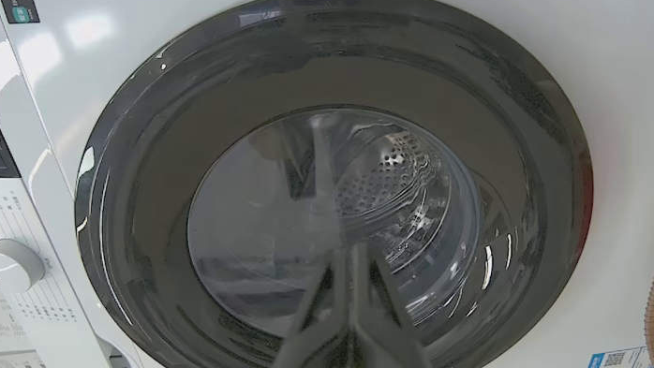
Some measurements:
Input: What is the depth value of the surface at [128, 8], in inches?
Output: 16.3 inches
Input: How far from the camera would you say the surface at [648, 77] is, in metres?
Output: 0.450 metres
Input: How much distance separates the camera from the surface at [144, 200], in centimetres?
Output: 45.0 centimetres
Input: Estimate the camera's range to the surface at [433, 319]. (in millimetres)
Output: 566 millimetres
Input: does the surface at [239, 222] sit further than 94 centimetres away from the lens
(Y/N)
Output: N
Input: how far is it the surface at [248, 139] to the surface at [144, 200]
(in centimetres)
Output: 11.6 centimetres
